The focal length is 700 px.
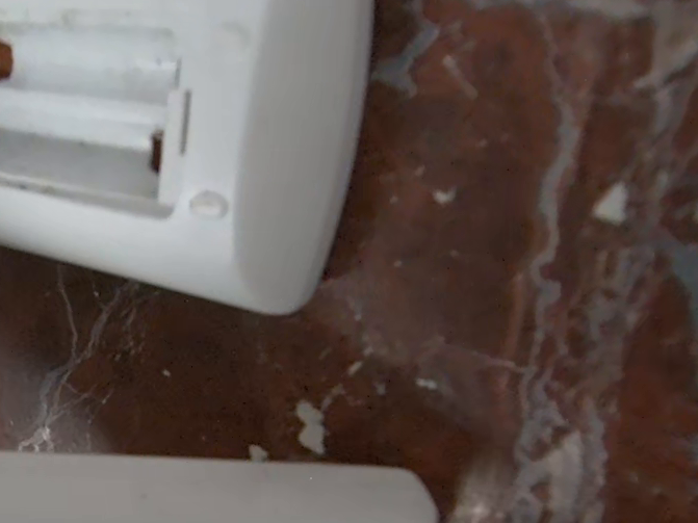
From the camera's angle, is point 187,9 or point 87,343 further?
point 87,343

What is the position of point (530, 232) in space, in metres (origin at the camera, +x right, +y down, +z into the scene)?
(0.023, -0.003, 0.111)

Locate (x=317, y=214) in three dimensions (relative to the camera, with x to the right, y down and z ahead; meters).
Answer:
(-0.005, -0.006, 0.104)

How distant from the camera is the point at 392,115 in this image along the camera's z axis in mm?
113

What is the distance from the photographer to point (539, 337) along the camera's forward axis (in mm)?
113

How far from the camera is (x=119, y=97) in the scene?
113mm

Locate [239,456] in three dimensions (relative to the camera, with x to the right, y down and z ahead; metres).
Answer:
(-0.020, 0.034, 0.128)

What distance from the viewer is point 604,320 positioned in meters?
0.110

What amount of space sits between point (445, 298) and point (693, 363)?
30 millimetres

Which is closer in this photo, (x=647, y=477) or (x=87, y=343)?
(x=647, y=477)

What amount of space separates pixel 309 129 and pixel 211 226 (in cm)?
1.7

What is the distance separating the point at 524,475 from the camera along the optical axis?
116 millimetres

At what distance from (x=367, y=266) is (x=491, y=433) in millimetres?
30

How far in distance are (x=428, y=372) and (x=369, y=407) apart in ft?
0.035

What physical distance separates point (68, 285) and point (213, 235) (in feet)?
0.167

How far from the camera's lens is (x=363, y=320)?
0.389 feet

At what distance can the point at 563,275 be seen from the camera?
0.111 m

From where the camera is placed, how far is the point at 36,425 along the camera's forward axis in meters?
0.141

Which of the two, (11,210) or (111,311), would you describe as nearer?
(11,210)

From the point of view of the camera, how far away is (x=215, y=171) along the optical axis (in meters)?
0.095
